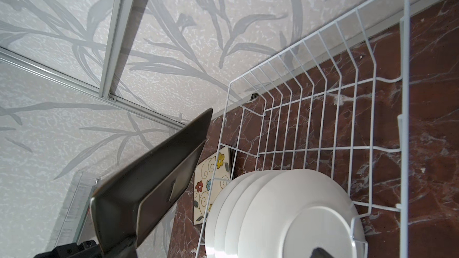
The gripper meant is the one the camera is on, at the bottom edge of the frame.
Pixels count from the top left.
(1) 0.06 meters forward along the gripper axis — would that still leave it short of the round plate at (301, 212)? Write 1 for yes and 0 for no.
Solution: 1
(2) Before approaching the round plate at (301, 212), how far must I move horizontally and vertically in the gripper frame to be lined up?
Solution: It's 0.101 meters to the right and 0.070 meters down.
